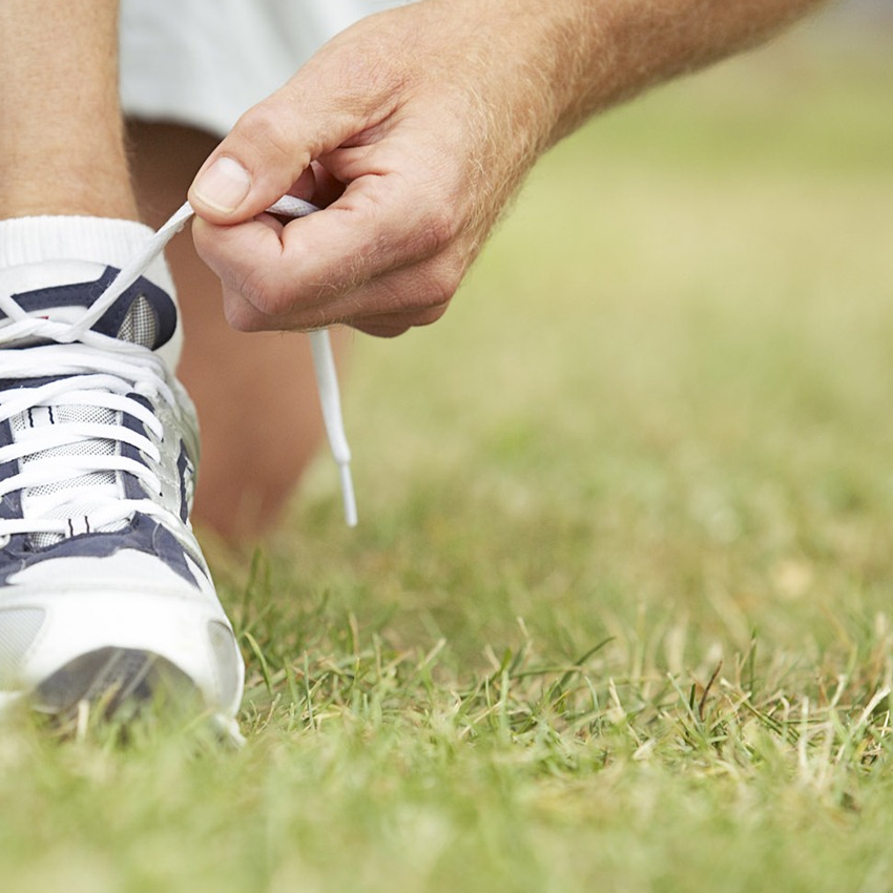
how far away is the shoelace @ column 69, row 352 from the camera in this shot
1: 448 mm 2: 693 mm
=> 2
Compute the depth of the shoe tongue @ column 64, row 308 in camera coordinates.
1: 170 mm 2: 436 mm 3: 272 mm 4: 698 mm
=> 4
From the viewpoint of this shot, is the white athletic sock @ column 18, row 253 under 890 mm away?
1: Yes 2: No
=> 1
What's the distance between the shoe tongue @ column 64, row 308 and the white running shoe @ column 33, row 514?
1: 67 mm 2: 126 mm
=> 1
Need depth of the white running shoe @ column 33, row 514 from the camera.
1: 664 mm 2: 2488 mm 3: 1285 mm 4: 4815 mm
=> 1
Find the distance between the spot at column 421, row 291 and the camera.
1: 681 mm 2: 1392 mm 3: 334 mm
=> 1
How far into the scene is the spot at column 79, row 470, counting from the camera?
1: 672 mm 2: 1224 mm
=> 1
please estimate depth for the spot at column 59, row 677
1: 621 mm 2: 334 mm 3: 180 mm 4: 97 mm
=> 1
